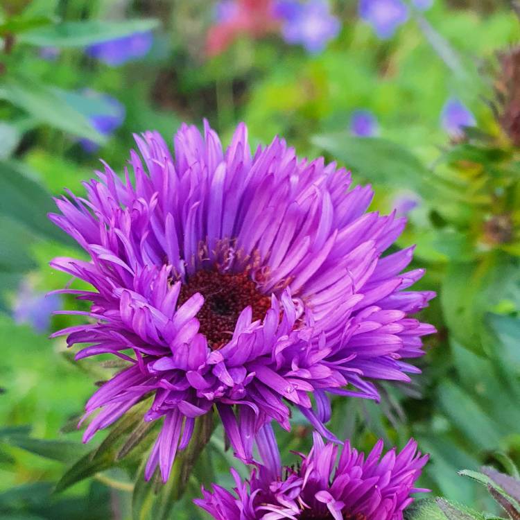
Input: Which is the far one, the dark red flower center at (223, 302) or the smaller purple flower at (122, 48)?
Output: The smaller purple flower.
